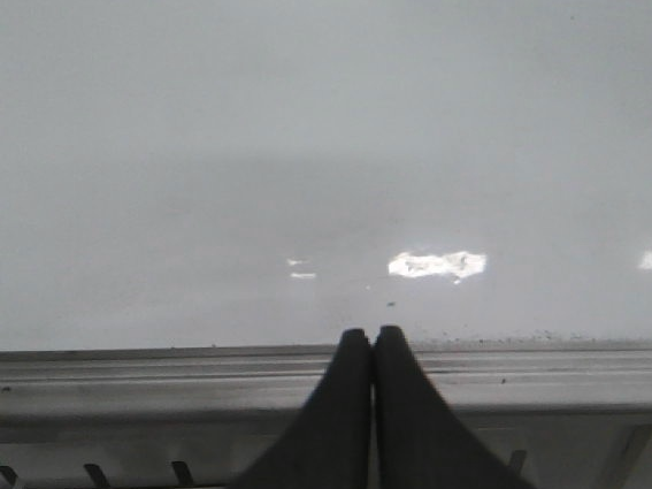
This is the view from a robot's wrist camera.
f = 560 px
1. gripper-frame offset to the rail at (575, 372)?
Right: 60 mm, down: 31 mm, forward: 41 mm.
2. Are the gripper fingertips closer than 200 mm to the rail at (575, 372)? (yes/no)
Yes.
